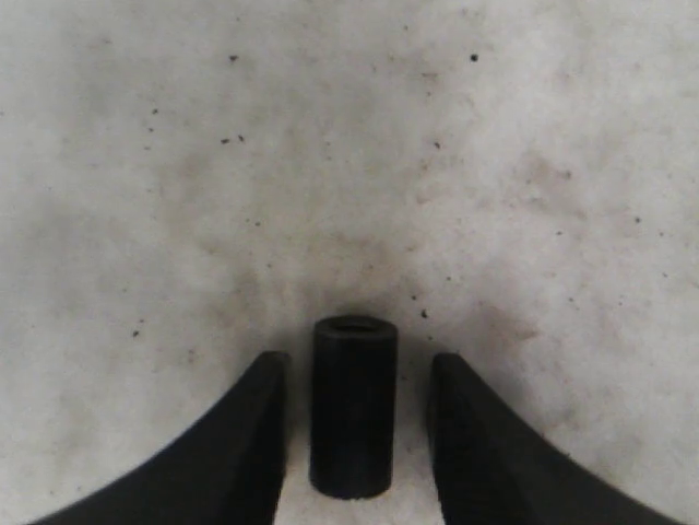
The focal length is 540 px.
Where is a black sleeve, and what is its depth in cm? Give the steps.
Pixel: (354, 420)
Opposite edges: (349, 499), (356, 316)
Span in the image = √((356 − 349)² + (499 − 316)²) = 183 px
Real span ≈ 3.7 cm
Distance = focal length × real span ÷ span in the image = 540 × 3.7 ÷ 183 = 10.9 cm
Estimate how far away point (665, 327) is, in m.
0.121
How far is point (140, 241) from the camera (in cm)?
12.8
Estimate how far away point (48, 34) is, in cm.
12.6
